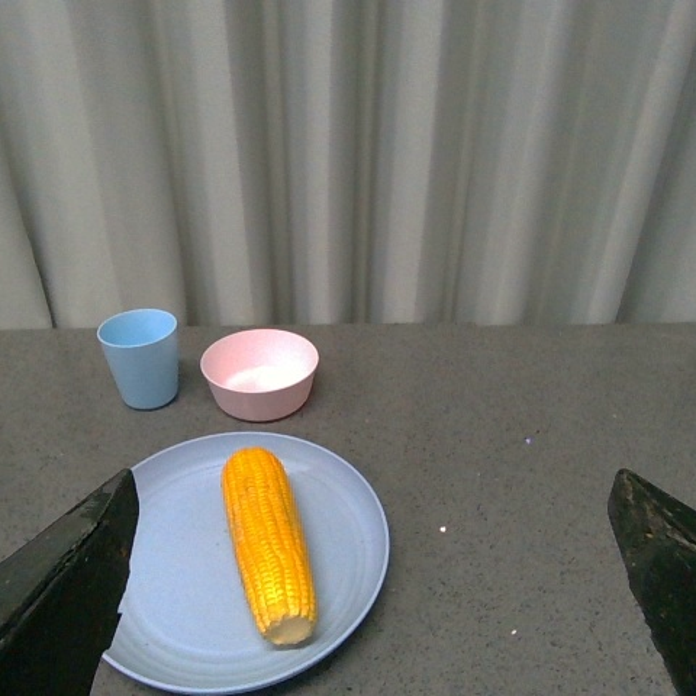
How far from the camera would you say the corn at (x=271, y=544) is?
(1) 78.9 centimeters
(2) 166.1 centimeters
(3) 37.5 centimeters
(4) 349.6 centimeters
3
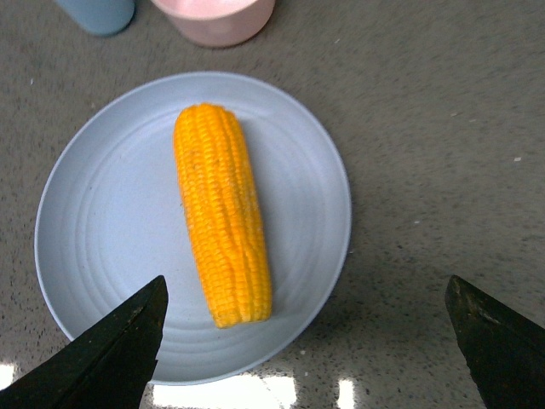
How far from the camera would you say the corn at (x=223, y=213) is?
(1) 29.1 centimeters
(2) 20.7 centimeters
2
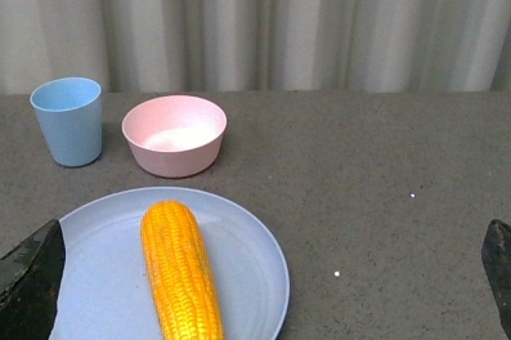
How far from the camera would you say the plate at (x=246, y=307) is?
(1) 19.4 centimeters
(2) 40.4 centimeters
2
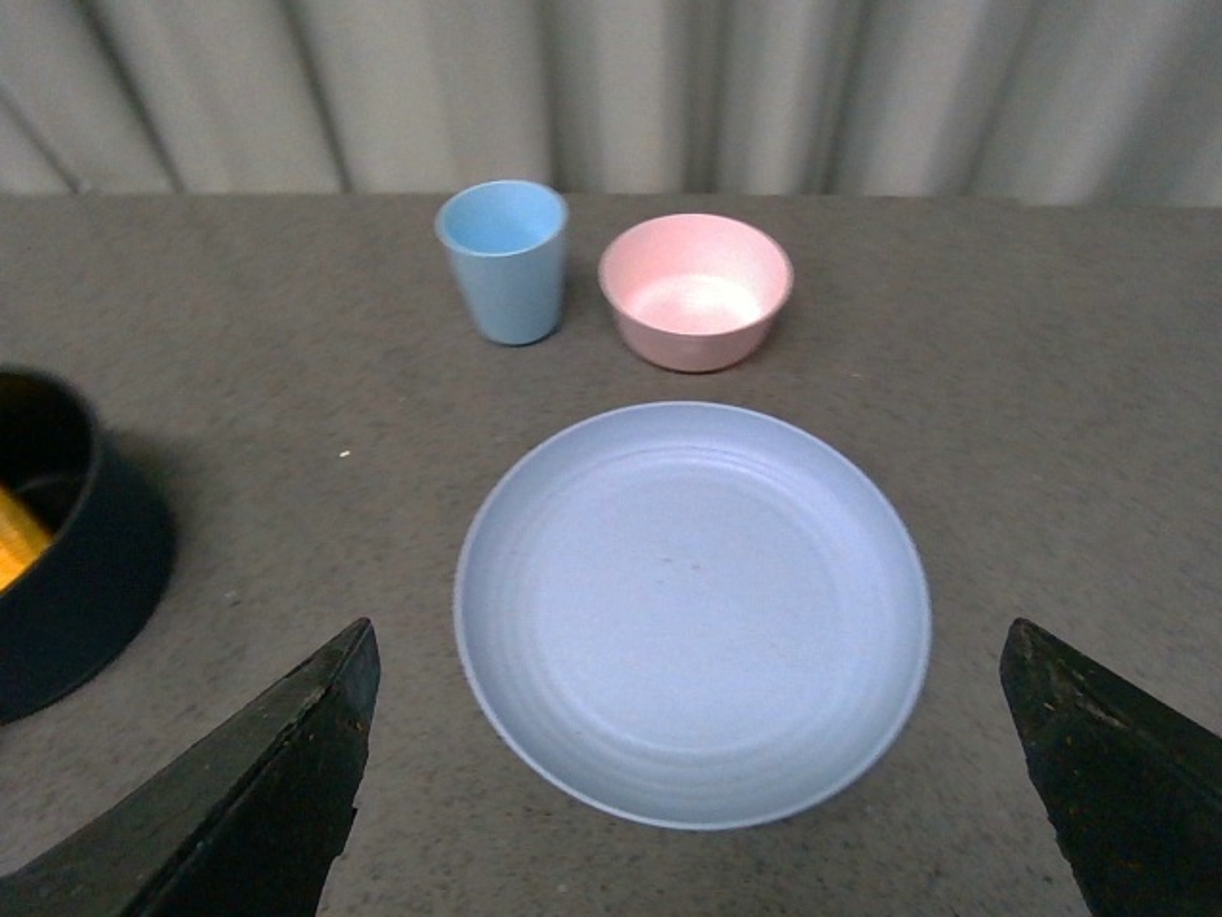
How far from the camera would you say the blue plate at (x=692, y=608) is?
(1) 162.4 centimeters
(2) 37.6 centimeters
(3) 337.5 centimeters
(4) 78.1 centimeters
2
